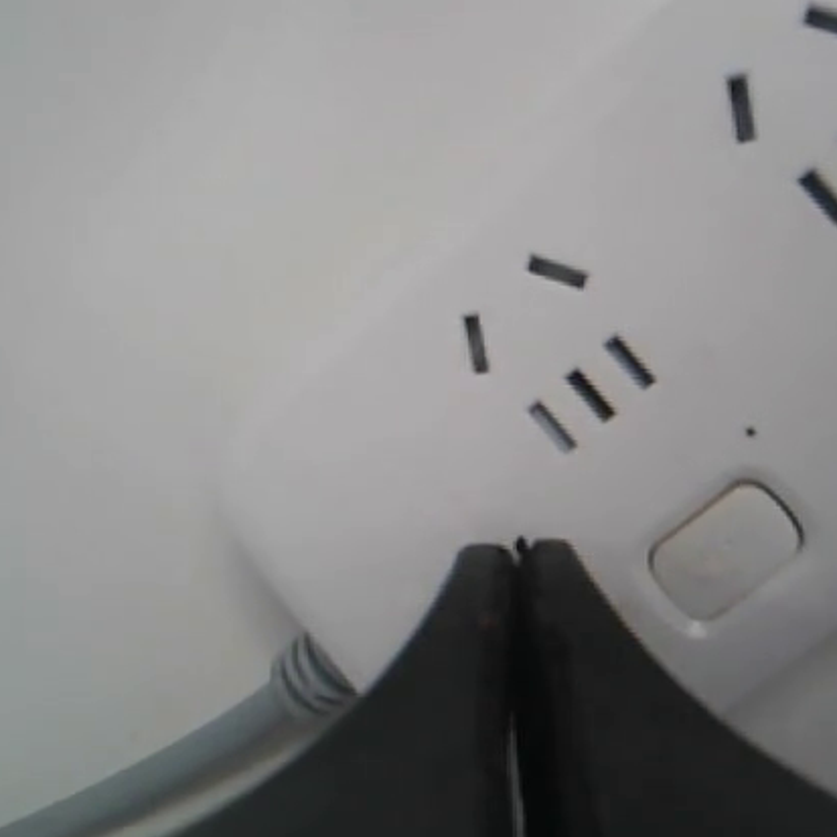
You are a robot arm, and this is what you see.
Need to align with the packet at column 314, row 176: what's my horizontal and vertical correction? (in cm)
No packet in view, so I can't say.
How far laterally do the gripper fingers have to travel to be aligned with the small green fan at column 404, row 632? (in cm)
I can't spot any small green fan.
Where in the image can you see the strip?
column 675, row 217
